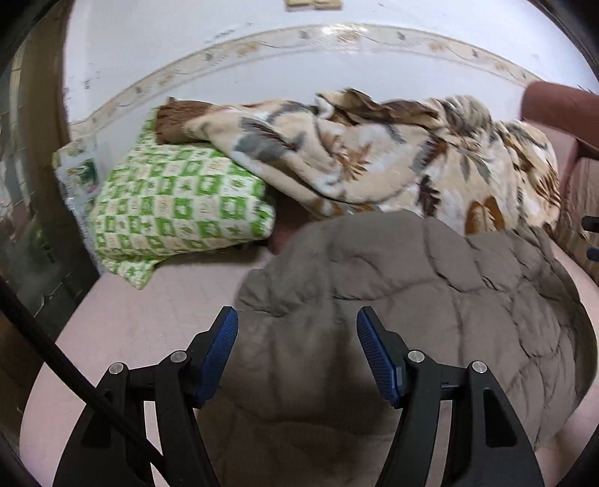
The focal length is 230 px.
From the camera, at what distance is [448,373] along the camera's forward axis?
0.062m

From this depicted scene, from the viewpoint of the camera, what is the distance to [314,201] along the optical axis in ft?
1.252

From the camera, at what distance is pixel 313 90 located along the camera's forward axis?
0.552 metres

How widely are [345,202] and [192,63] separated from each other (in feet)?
2.209

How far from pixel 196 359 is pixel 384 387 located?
6.9cm

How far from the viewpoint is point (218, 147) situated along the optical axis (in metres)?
0.369

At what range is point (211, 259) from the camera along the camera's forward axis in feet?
1.593

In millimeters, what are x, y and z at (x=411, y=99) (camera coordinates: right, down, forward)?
(348, -459, 533)

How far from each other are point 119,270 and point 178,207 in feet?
0.983

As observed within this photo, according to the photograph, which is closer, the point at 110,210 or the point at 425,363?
the point at 425,363

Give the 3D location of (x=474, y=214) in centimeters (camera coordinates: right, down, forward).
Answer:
(36.4, -7.3, 37.2)

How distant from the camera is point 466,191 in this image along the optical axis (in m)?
0.375

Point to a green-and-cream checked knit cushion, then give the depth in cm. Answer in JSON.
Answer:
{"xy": [175, 209], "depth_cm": 35.9}

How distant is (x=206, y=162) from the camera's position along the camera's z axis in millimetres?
362

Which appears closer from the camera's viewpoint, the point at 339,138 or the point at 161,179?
the point at 161,179

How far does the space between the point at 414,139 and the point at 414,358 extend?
1.570 feet

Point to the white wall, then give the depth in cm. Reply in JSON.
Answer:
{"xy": [261, 52], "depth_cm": 49.0}

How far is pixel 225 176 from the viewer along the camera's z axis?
0.353 metres

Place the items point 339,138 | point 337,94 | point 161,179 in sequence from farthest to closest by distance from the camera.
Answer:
1. point 337,94
2. point 339,138
3. point 161,179
